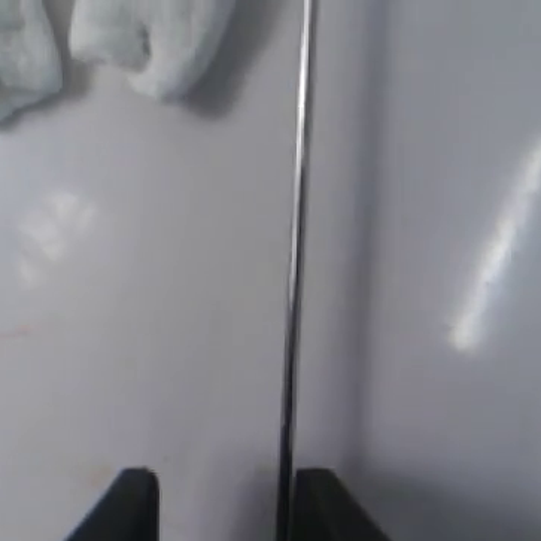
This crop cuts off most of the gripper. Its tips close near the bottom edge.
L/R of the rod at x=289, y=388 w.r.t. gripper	right
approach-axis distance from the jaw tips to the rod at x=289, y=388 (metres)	0.019
